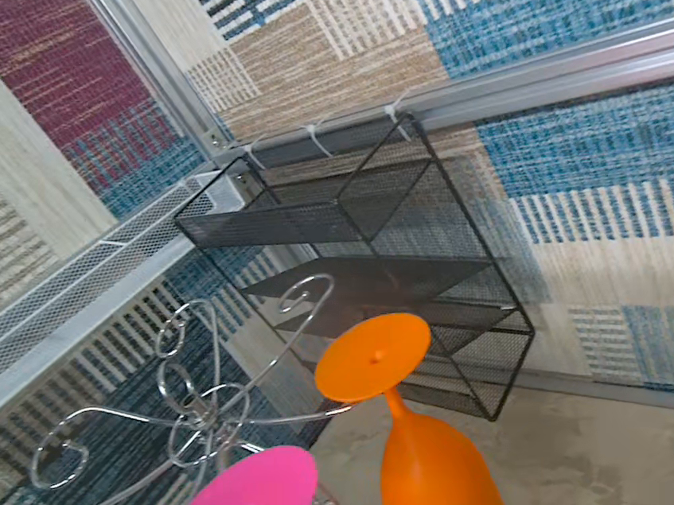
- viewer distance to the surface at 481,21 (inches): 17.4
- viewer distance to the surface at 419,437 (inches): 14.2
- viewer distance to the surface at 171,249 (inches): 29.4
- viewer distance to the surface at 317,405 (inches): 37.1
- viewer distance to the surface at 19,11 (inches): 28.4
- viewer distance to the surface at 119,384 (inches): 30.4
